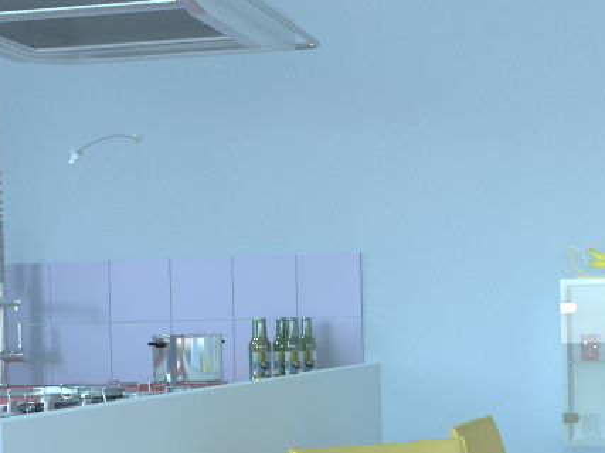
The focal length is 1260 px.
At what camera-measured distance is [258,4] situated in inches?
107

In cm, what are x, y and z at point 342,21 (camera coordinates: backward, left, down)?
(-371, -12, -59)

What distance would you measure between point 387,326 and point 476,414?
0.36m

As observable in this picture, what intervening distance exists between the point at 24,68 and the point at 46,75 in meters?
0.07

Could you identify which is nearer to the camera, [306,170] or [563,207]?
[563,207]

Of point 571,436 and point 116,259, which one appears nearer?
point 571,436

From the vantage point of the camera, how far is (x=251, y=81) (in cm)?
379

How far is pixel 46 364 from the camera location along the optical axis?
3.93 m

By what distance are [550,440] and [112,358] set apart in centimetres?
134

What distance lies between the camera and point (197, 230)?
3.81 meters

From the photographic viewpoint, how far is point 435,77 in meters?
3.61

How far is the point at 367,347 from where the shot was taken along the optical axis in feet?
11.9

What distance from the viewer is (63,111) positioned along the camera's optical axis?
3.97 metres

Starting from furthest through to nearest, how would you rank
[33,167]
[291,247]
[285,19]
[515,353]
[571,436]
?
[33,167], [291,247], [515,353], [571,436], [285,19]

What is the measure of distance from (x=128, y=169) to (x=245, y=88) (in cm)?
44

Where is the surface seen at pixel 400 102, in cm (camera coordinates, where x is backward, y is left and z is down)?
(-364, -28, -36)

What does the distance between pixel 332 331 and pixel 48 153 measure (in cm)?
105

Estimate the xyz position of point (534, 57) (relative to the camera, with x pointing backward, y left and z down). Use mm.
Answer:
(-3524, -652, -476)

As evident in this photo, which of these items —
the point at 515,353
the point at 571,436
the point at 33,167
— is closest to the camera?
the point at 571,436

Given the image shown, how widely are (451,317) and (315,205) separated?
0.52m

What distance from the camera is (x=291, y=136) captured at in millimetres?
3739

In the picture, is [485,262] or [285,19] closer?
[285,19]

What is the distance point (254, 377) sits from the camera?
3.44m
